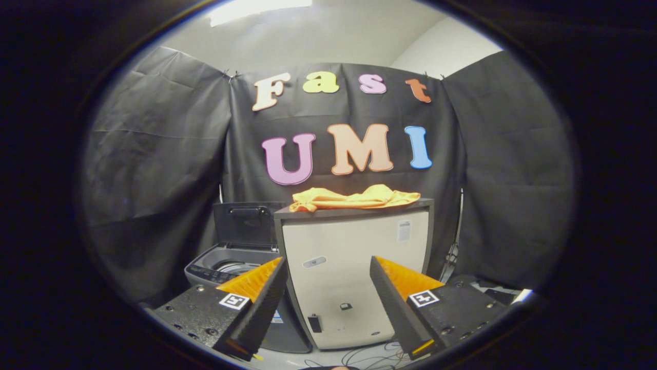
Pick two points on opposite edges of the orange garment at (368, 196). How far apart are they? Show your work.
Real size ~ 29.7 cm
Edges: (293, 200), (420, 194)
Size in pixels = sqrt((420 - 293)**2 + (200 - 194)**2) = 127 px
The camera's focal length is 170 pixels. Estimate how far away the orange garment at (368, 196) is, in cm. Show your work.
Depth = focal length * real size / size in pixels = 170 * 29.7 / 127 = 39.8 cm
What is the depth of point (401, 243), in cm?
36.2
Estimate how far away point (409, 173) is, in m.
0.870
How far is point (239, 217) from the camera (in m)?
0.623
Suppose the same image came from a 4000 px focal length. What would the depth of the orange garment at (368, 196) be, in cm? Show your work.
Depth = focal length * real size / size in pixels = 4000 * 29.7 / 127 = 935.4 cm
